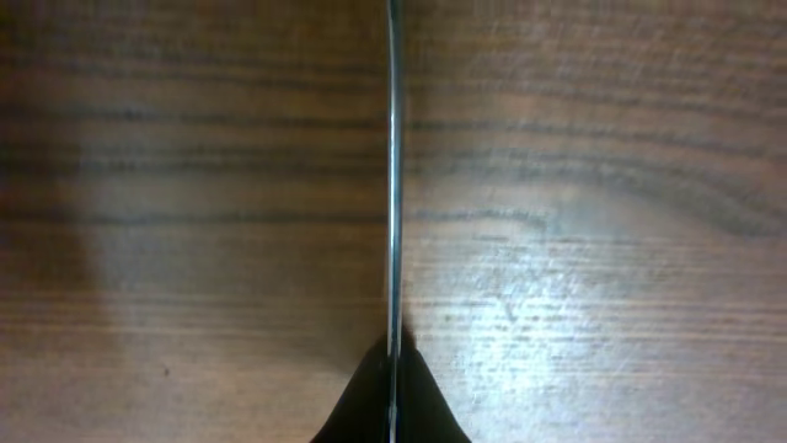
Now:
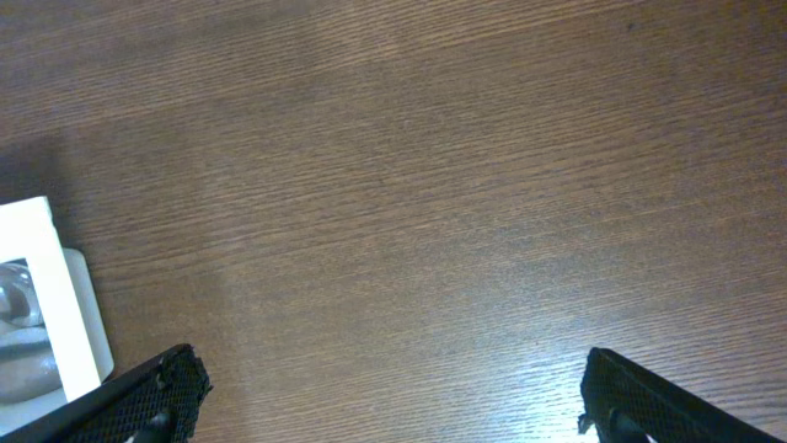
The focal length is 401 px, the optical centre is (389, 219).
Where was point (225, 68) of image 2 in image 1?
out of view
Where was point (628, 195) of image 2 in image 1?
out of view
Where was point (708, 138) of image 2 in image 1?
out of view
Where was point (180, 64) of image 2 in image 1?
out of view
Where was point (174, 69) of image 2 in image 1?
out of view
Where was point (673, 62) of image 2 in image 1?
out of view
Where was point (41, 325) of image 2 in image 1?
out of view
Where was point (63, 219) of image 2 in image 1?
out of view
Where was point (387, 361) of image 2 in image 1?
out of view
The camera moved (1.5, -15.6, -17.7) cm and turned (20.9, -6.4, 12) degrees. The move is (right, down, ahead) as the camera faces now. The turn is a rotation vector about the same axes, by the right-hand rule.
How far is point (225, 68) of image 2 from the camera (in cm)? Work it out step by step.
In image 1: out of view, so can't triangulate
Estimated depth: about 25.1 cm
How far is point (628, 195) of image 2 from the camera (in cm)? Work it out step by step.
In image 1: out of view, so can't triangulate
Estimated depth: about 24.6 cm
